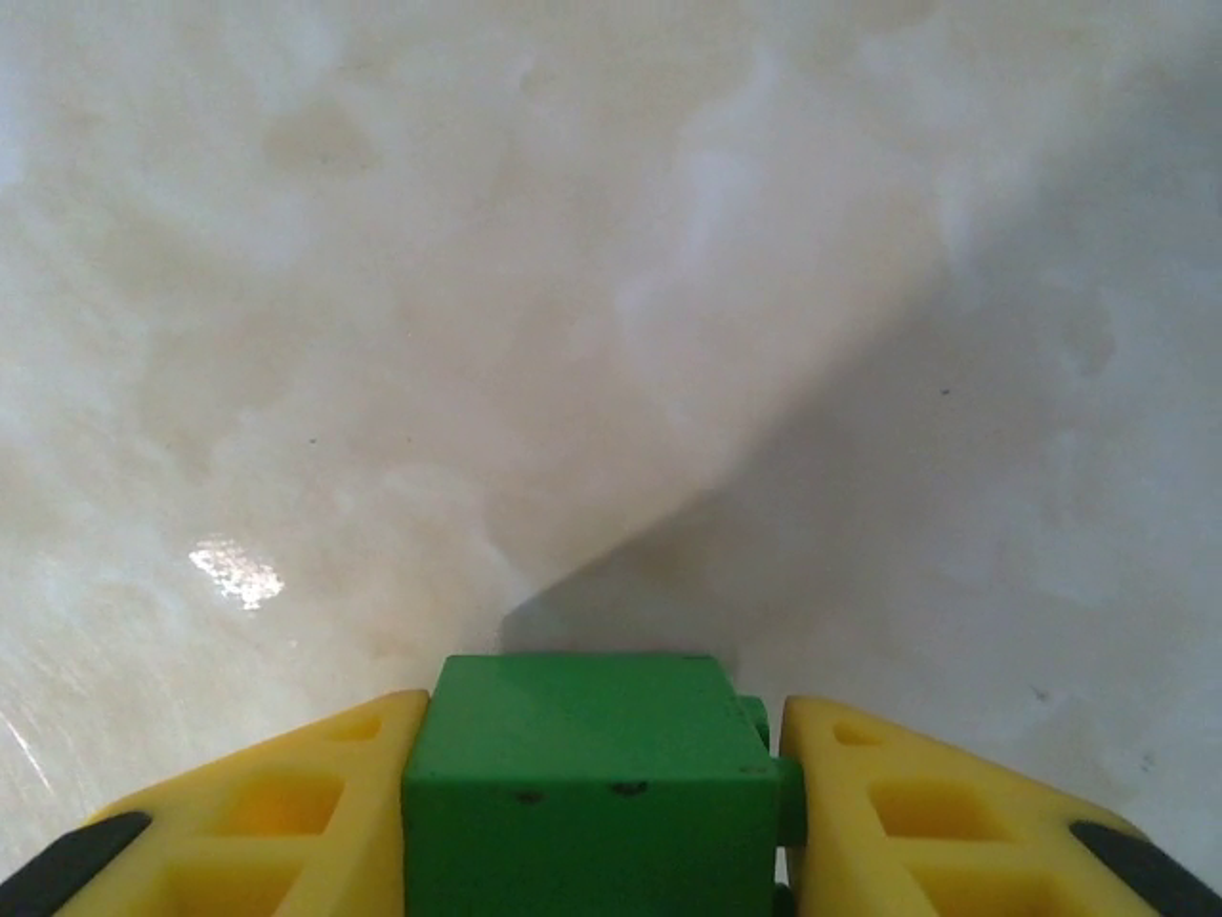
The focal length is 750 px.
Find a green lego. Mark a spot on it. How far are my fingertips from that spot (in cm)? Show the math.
Where the fingertips would meet: at (604, 739), depth ≈ 9.4 cm
Green lego: at (579, 784), depth ≈ 7.3 cm
Forward = object depth - fingertip depth = 7.3 - 9.4 = -2.1 cm
Right of the fingertips ≈ -0.3 cm
Down from the fingertips ≈ -0.3 cm
Total distance = √(forward² + right² + down²) = √((-2.1)² + (-0.3)² + (-0.3)²) = 2.1 cm
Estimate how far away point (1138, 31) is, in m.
0.100
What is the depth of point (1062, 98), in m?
0.101
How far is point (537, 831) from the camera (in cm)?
7.3
